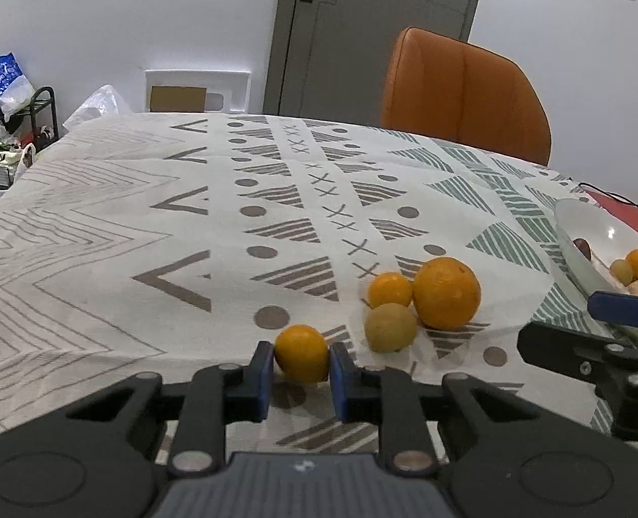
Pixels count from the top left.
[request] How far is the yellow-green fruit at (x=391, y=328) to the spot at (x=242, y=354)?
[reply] ~7.5 cm
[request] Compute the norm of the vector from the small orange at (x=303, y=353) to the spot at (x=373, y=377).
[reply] Best guess: 4.8 cm.
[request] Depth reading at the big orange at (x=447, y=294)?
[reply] Its depth is about 19.6 cm.
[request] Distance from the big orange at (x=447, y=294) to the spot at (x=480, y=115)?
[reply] I get 74.0 cm.
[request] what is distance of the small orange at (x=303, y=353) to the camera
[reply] It's 14.7 cm away.
